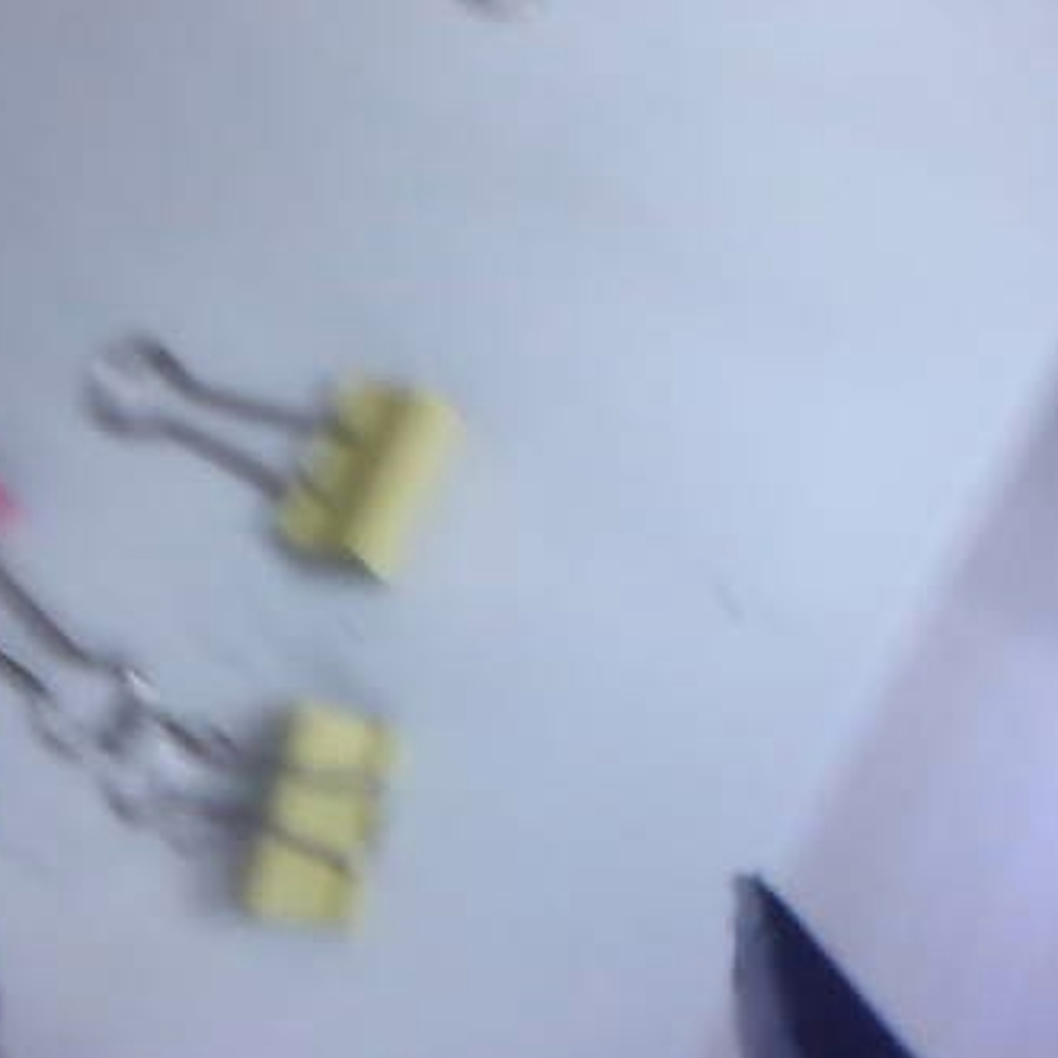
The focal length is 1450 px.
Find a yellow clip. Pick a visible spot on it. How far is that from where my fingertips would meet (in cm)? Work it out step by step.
Where the fingertips would meet: at (351, 940), depth ≈ 9.5 cm
Yellow clip: at (308, 867), depth ≈ 18.5 cm
Forward = object depth - fingertip depth = 18.5 - 9.5 = 9.0 cm
Right of the fingertips ≈ -1.4 cm
Down from the fingertips ≈ 2.7 cm
Straight-line distance = sqrt(forward^2 + right^2 + down^2) = sqrt(9.0^2 + (-1.4)^2 + 2.7^2) = 9.5 cm
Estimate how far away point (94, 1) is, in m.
0.225
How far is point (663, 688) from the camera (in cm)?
19.9
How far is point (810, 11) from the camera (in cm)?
23.3
